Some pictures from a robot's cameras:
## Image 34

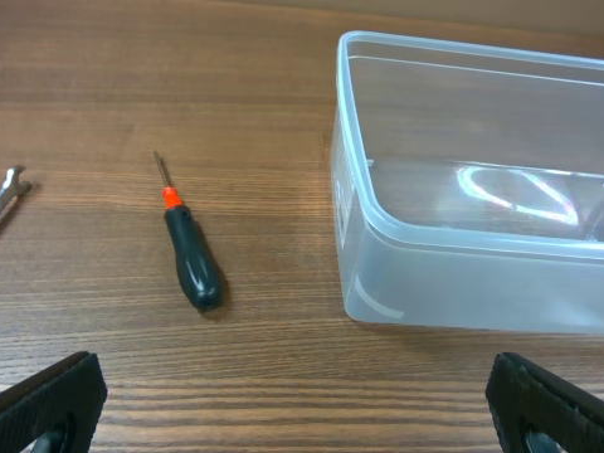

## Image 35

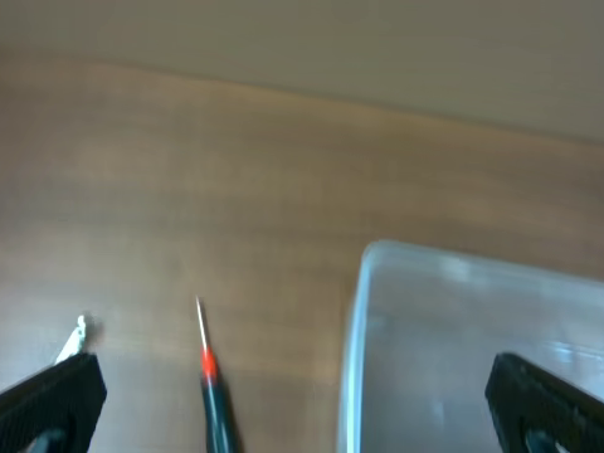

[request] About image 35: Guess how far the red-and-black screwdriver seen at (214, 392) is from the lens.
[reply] 12.8 inches
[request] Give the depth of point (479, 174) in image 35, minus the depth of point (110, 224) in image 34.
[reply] 10.1 inches
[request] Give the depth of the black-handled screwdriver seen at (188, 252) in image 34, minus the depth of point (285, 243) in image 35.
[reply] -6.9 inches
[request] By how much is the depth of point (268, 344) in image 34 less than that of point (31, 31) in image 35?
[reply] 11.7 inches
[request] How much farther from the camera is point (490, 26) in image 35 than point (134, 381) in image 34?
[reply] 10.8 inches
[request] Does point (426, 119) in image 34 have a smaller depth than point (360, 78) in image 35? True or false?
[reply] True
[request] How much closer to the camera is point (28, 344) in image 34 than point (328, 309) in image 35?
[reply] 6.9 inches
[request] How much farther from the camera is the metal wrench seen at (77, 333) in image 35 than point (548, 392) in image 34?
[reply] 10.5 inches
